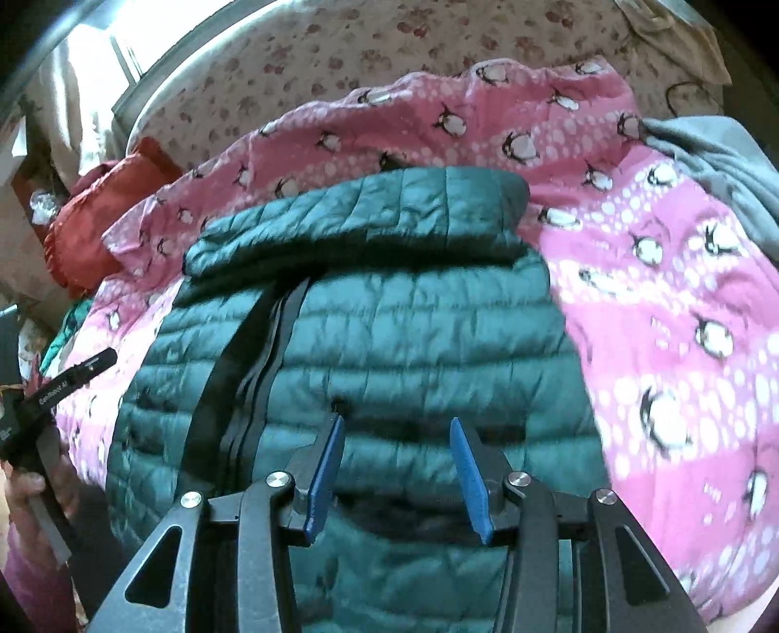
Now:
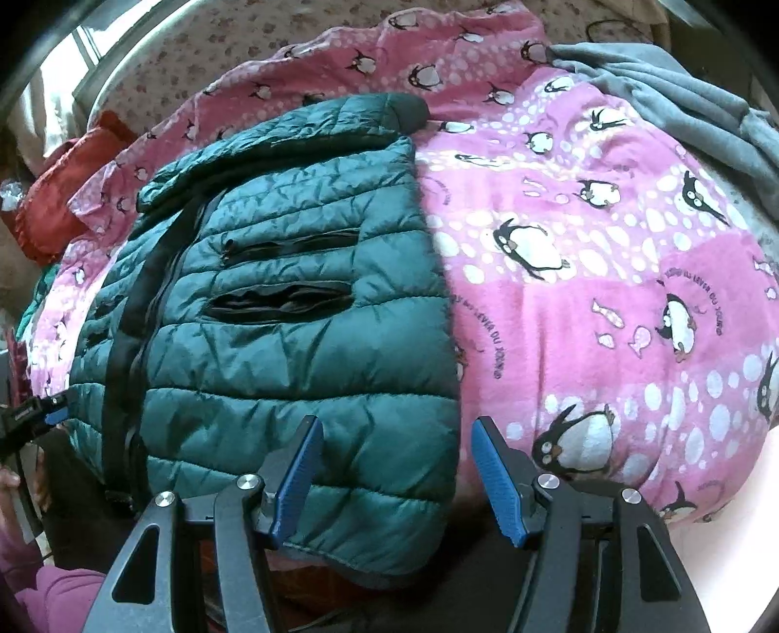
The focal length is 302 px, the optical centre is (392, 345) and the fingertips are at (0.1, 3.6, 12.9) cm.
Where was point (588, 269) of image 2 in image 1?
[705, 445]
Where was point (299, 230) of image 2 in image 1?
[447, 407]
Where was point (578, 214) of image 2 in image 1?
[697, 370]
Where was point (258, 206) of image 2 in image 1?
[370, 341]
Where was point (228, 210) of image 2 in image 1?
[322, 332]
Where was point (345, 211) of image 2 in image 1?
[507, 391]
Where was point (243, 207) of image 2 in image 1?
[345, 334]
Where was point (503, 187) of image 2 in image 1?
[637, 335]
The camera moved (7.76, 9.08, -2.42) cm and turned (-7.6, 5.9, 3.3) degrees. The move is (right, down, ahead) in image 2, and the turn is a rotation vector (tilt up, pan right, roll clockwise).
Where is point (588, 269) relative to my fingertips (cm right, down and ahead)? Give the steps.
Same point in image 1: (705, 445)
Lens distortion: too large to triangulate
Depth by eye ≈ 16.7 cm
Right of the camera ≈ 13.2 cm
Down from the camera ≈ -5.1 cm
From the fingertips = (right, down, depth) − fingertips = (13.2, -5.1, 16.7) − (0.1, 3.6, 12.9) = (13.1, -8.7, 3.8) cm
Between the fingers? no
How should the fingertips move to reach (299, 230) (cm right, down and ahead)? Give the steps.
Same point in image 1: (447, 407)
Lens distortion: too large to triangulate
Depth by eye ≈ 19.0 cm
Right of the camera ≈ -6.4 cm
Down from the camera ≈ -7.9 cm
From the fingertips = (right, down, depth) − fingertips = (-6.4, -7.9, 19.0) − (0.1, 3.6, 12.9) = (-6.5, -11.5, 6.1) cm
Between the fingers? no
